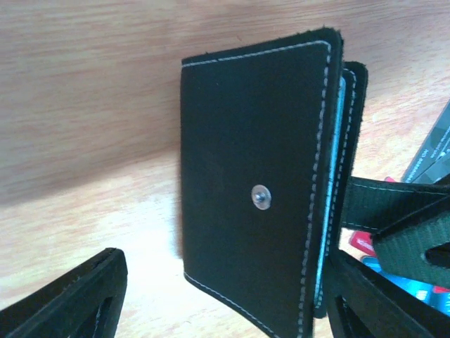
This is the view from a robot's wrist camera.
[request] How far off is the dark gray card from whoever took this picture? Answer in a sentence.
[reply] Its depth is about 7.7 inches.
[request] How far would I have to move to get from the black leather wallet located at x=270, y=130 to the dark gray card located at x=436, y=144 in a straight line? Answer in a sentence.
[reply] The distance is about 6.8 inches.
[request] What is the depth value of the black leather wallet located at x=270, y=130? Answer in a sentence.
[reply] It's about 3.5 inches away.
